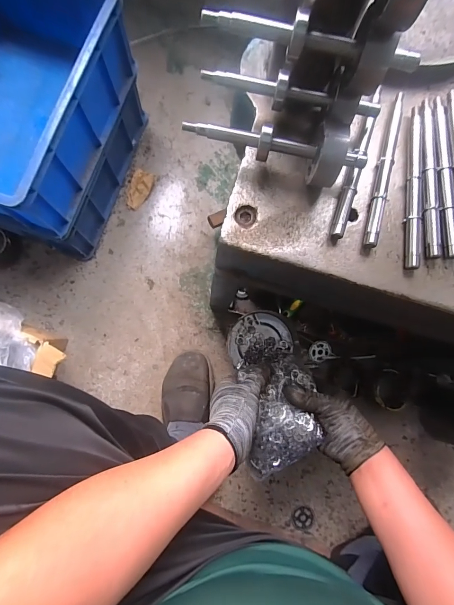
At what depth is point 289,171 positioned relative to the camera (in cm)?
31.4

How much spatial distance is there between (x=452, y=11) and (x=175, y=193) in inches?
22.12

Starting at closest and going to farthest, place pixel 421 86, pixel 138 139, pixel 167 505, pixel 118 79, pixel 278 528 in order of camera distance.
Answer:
pixel 167 505, pixel 421 86, pixel 118 79, pixel 278 528, pixel 138 139

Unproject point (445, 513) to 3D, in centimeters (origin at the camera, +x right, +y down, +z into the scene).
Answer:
(48.2, 46.5, 70.2)

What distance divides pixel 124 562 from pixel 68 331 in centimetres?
53.7

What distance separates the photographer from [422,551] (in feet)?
1.13

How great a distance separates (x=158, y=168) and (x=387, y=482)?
754mm

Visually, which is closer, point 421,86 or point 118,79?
point 421,86

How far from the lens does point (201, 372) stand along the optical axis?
662 mm

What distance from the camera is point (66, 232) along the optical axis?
588mm

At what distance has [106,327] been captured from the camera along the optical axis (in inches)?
28.10

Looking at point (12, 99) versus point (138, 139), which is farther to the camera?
point (138, 139)

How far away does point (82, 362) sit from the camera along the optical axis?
0.70 meters

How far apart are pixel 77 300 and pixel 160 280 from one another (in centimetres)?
18.4

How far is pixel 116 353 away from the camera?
27.80 inches

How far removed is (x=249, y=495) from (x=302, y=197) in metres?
0.63

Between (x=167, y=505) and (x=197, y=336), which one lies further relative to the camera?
(x=197, y=336)

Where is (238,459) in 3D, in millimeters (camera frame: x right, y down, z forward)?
(14, 189, 387)

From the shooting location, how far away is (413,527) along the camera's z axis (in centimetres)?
35.9

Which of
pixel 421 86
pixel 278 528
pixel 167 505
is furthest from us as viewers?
pixel 278 528

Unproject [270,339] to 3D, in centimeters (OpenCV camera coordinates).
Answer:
(8.0, 6.9, 59.4)

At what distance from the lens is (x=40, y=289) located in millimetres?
715

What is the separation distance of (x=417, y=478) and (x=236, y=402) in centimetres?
56.4
